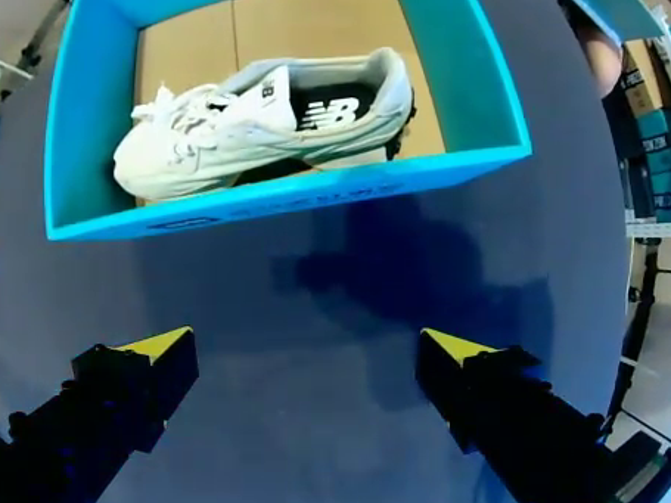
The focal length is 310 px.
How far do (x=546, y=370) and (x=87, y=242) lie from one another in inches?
24.89

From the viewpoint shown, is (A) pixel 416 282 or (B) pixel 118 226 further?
(A) pixel 416 282

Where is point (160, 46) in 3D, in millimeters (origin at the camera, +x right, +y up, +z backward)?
(-223, 261, -287)

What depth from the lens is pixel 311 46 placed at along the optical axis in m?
0.295

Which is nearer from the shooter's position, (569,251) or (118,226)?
(118,226)

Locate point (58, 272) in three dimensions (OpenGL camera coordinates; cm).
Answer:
(-39.1, -4.2, -31.1)

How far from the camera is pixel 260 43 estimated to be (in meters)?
0.293

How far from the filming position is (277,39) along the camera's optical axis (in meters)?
0.293

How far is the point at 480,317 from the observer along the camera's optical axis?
0.322m

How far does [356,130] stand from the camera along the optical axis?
214mm

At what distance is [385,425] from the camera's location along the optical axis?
329 mm

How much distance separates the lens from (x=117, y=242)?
30.9 cm

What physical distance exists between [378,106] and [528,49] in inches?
12.35

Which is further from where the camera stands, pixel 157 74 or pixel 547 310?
pixel 547 310

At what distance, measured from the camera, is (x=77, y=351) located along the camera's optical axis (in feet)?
1.050

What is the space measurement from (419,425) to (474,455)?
11.8cm

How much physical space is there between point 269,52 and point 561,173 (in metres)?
0.389

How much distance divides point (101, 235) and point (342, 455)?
0.361 meters

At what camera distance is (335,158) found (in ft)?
0.800

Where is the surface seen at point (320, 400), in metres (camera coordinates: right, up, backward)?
(-0.014, -0.170, -0.326)

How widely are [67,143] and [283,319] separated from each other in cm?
27.9
